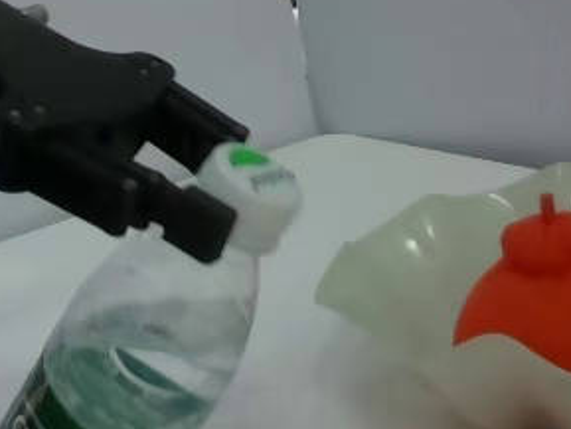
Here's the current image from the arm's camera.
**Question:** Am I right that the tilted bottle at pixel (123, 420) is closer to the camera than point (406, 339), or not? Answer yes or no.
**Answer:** Yes.

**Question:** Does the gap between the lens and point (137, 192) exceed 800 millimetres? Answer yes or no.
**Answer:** No.

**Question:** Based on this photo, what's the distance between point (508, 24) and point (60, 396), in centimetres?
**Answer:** 49.9 centimetres.

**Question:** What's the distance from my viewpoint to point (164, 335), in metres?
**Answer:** 0.383 metres.

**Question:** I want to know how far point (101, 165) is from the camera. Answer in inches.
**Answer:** 13.8 inches.

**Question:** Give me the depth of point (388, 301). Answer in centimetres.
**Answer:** 55.0 centimetres.

